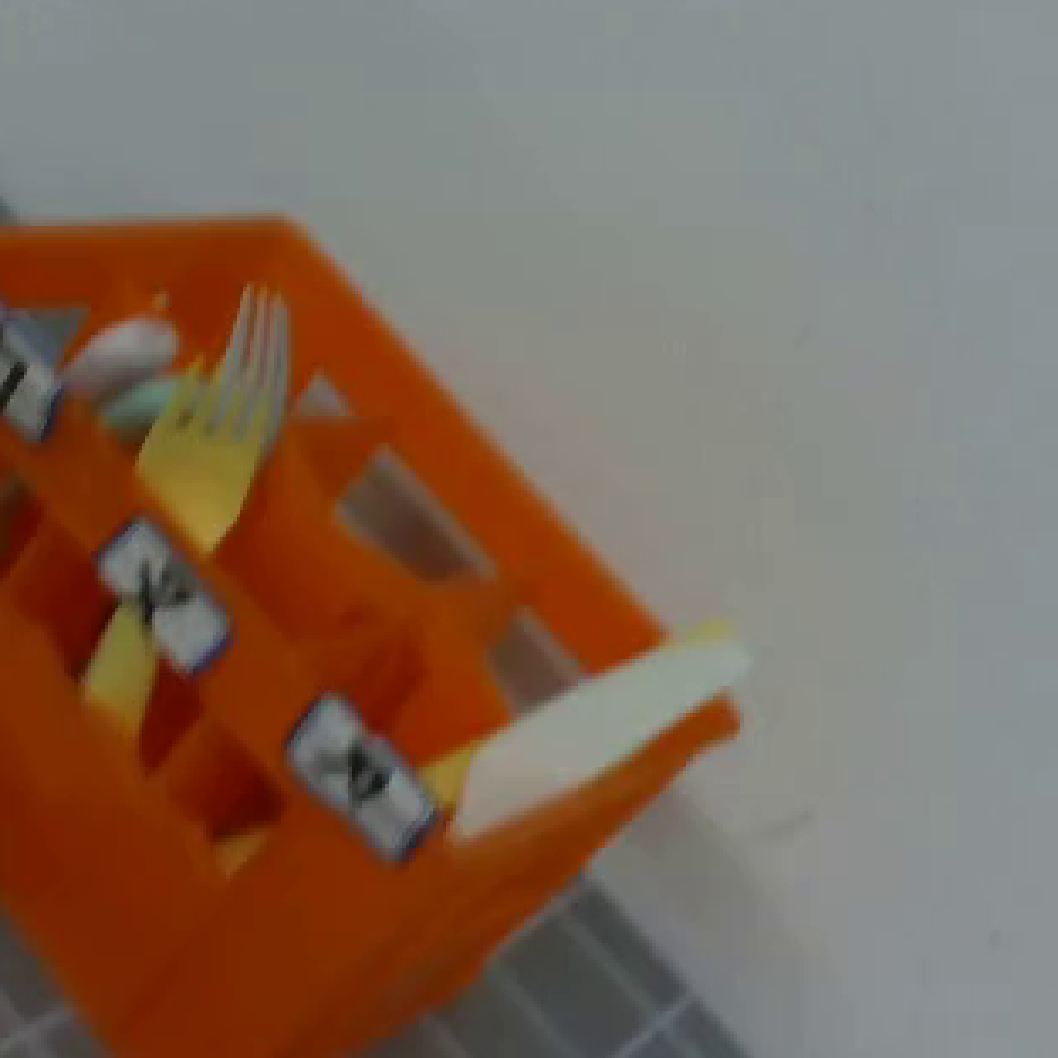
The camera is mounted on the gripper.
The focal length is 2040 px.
The knife @ (593,728) — how wide is it in reality? Report lengths in centimetres. Digits only.
2.0

What distance separates the holder @ (197,860) from the camera? Report lengths in centimetres. Digits only.
46.4

